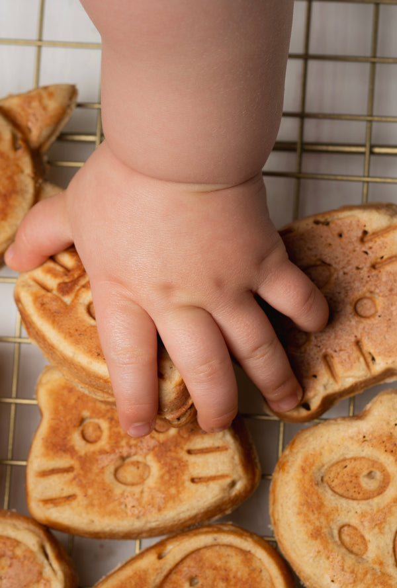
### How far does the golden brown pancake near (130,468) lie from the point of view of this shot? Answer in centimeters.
27.8 cm

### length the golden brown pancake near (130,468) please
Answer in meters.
0.063 m

